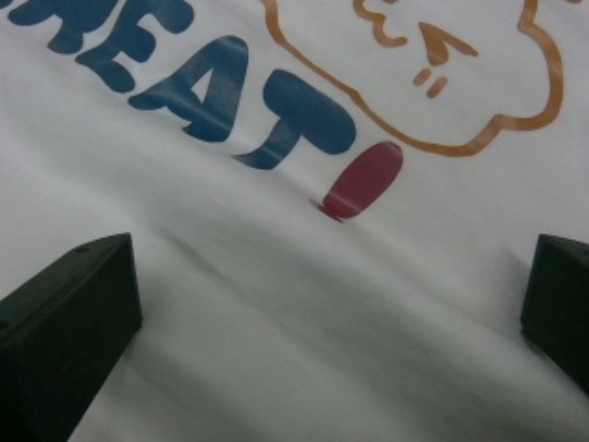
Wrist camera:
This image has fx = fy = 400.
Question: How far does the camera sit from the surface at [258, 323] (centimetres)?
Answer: 8.5 centimetres

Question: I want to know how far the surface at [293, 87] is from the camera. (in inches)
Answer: 4.6 inches

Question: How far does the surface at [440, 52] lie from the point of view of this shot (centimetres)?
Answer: 12.1 centimetres

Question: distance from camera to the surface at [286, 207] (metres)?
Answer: 0.088 metres

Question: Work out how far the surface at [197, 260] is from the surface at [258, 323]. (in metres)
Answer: 0.019 metres

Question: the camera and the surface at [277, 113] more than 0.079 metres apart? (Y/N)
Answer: Y

